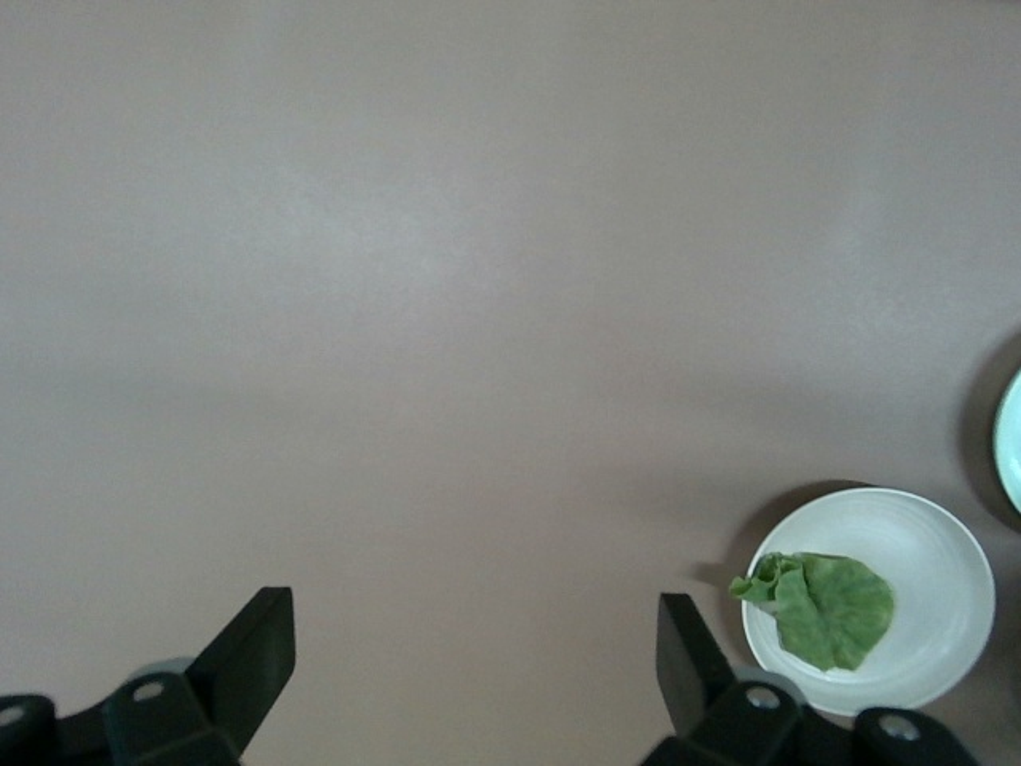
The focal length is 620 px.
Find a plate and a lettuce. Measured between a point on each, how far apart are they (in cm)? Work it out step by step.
Plate: at (913, 543), depth ≈ 50.8 cm
Lettuce: at (831, 605), depth ≈ 51.0 cm
Gap across the image ≈ 8.5 cm
Depth gap = 51.0 - 50.8 = 0.2 cm
Total distance = √(gap across the image² + depth gap²) = √(8.5² + 0.2²) = 8.5 cm
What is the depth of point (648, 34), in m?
0.48
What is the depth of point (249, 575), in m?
0.57
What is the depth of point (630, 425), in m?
0.52
